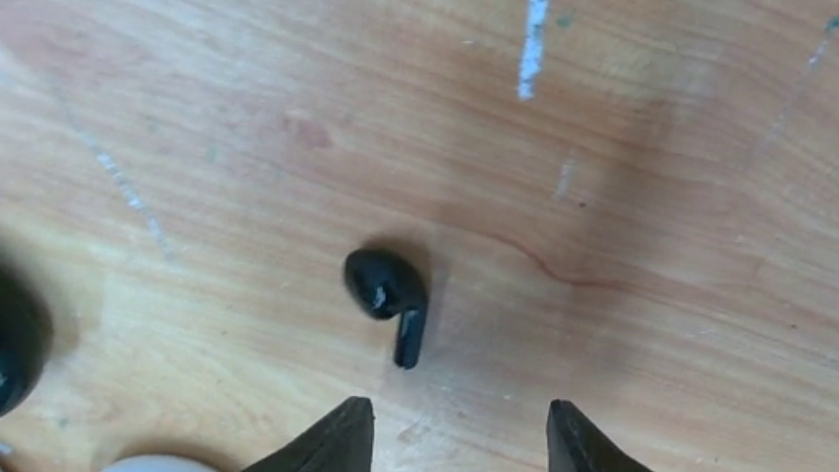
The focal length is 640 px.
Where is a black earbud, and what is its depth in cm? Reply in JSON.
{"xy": [386, 286], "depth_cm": 13.7}
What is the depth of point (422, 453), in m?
0.177
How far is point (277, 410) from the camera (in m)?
0.169
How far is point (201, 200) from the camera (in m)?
0.134
